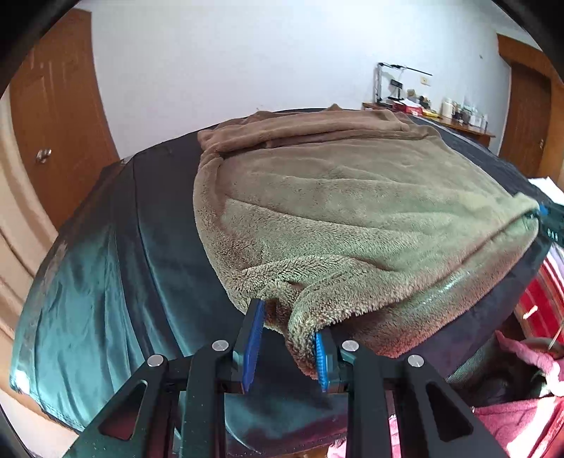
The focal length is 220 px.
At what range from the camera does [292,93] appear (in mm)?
1409

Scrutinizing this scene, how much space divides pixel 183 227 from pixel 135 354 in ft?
0.458

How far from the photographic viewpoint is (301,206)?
0.208 metres

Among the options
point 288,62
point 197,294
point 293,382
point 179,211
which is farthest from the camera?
point 288,62

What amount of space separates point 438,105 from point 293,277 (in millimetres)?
2624

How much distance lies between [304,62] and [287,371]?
71.72 inches

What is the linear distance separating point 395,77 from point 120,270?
7.177 feet

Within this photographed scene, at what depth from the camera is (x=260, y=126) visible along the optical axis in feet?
1.203

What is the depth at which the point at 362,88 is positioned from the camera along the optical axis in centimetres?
142.8

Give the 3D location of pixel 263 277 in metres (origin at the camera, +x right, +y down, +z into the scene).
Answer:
(-0.013, 0.022, 0.132)

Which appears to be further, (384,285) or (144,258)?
(144,258)

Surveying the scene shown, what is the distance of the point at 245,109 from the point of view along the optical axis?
1.438 m

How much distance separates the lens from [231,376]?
6.6cm

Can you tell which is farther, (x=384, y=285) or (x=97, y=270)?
(x=97, y=270)

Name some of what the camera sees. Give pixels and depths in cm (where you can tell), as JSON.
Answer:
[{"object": "dark cloth", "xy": [106, 264], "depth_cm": 18.6}, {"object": "brown fleece garment", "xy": [335, 211], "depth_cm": 19.9}, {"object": "wooden door", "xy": [53, 116]}]

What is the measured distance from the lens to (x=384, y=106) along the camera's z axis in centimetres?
141.1

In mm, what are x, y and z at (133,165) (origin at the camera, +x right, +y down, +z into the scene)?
(-370, -187, 423)

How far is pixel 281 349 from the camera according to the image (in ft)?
0.409
